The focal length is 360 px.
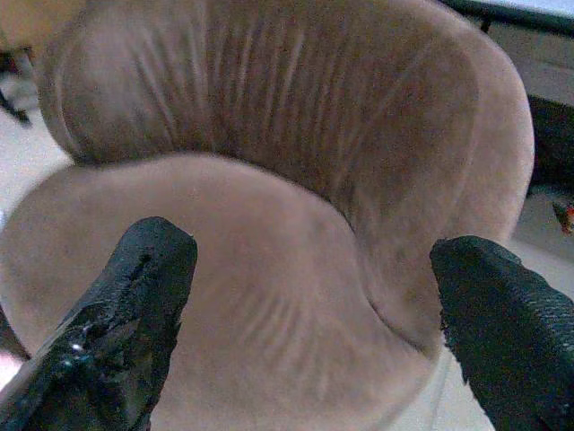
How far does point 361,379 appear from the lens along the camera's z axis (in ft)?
1.525

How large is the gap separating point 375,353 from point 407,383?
0.191ft

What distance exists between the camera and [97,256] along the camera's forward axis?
53.9 centimetres

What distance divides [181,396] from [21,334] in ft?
0.813

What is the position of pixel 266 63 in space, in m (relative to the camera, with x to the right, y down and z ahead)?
(-0.038, -0.281, 0.679)

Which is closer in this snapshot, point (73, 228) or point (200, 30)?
point (73, 228)

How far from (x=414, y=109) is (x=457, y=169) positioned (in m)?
0.136

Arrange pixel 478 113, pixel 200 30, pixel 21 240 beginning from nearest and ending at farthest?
pixel 478 113
pixel 21 240
pixel 200 30

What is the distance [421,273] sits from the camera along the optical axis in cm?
44.2

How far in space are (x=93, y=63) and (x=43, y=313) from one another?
1.436 ft

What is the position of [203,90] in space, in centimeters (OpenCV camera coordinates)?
(-16.9, -24.8, 73.1)

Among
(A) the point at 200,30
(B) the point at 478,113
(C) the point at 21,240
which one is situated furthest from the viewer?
(A) the point at 200,30

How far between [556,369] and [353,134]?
58.7cm

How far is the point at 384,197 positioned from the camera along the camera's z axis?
1.741ft

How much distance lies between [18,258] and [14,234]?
5.9cm

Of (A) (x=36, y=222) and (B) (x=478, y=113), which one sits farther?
(A) (x=36, y=222)

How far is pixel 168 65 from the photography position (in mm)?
704

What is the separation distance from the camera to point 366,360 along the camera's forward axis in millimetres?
482

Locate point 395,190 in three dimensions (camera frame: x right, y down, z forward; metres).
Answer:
(0.150, -0.031, 0.504)

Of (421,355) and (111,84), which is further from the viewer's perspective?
(111,84)

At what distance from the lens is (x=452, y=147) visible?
449 mm

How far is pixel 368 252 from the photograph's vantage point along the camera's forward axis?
55.6cm

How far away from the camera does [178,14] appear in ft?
2.258
